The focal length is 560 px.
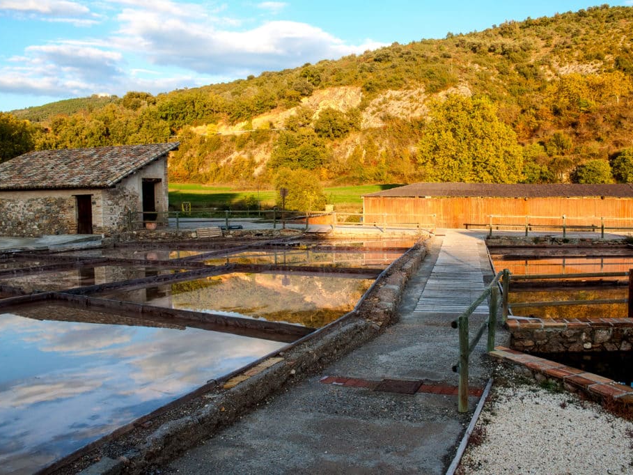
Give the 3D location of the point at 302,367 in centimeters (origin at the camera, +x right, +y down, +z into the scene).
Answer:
(-14, 130, 556)

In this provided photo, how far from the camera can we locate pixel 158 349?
7292 millimetres

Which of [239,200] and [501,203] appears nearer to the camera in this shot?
[501,203]

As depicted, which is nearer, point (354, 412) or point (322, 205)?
point (354, 412)

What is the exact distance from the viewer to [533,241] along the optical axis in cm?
2205

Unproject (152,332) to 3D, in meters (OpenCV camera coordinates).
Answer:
(-2.42, 1.41, 8.27)

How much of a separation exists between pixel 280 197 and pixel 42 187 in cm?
1707

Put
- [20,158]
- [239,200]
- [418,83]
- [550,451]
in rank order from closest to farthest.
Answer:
[550,451]
[20,158]
[239,200]
[418,83]

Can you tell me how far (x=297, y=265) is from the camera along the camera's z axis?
50.0 ft

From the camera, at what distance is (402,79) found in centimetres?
7241

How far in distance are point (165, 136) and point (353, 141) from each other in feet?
80.4

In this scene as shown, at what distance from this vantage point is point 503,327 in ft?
23.8

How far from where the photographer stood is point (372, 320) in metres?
7.42

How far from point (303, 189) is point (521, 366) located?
98.8ft

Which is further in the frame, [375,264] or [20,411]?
[375,264]

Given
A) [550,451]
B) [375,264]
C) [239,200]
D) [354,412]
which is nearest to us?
[550,451]

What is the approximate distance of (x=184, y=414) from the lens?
416cm

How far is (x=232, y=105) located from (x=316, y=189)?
1893 inches

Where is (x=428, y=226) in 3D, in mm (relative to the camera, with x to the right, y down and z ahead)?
(6132, -592, 30336)

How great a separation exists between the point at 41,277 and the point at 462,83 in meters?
63.8

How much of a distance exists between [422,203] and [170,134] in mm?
50910

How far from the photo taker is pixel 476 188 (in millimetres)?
31387

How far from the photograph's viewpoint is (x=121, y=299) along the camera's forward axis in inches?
440
